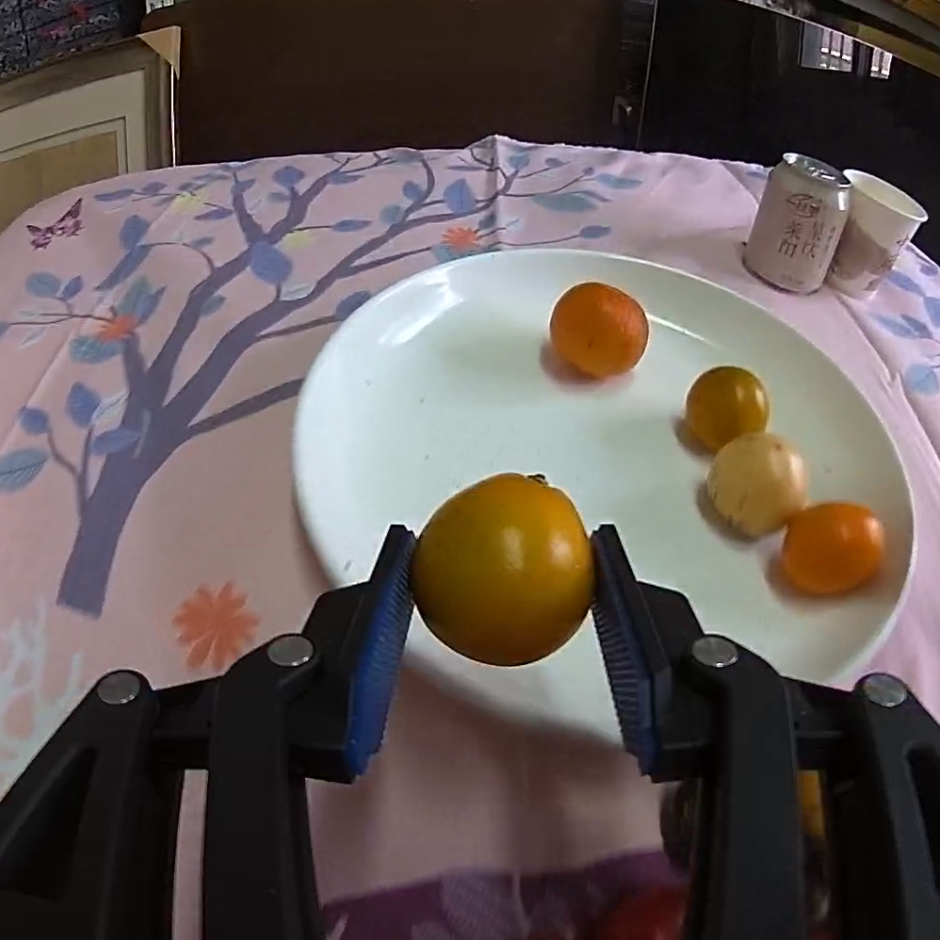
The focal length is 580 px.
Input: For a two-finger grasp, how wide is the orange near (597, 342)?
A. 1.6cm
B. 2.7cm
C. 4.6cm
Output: C. 4.6cm
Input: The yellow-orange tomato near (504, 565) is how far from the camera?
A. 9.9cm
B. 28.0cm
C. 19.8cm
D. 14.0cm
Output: A. 9.9cm
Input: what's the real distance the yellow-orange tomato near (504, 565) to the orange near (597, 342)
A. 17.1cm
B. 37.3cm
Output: A. 17.1cm
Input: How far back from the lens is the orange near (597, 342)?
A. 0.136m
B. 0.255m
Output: B. 0.255m
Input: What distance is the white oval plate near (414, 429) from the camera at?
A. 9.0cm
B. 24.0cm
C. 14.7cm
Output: B. 24.0cm
